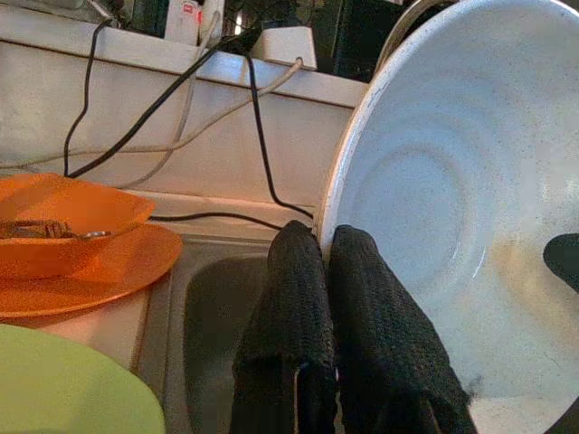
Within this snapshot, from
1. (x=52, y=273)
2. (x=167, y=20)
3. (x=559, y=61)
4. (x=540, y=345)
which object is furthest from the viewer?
(x=167, y=20)

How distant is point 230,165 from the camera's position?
1.784 feet

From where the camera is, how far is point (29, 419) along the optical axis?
0.638ft

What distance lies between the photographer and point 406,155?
145mm

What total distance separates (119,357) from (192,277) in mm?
146

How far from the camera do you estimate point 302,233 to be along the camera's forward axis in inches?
3.32

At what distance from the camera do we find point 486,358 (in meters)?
0.160

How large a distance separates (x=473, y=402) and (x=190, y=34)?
525mm

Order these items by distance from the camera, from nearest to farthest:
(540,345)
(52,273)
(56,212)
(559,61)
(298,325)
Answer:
(298,325) < (559,61) < (540,345) < (52,273) < (56,212)

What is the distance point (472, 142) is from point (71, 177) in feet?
1.438

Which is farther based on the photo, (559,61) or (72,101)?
(72,101)

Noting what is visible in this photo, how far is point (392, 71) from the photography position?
8.2cm

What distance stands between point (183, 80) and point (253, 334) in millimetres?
422

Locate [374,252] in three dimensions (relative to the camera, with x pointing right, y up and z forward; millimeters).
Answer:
(18, -8, 81)

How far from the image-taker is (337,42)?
24.18 inches

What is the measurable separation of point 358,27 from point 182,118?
0.342m

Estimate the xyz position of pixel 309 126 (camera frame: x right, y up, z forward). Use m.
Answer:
(0.027, 0.139, 0.557)

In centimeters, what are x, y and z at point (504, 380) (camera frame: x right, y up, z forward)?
(9.1, -7.0, 15.6)

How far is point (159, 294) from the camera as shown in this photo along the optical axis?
349 mm

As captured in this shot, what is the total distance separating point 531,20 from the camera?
0.114 m

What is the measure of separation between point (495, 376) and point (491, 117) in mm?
111

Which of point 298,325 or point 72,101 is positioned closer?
point 298,325
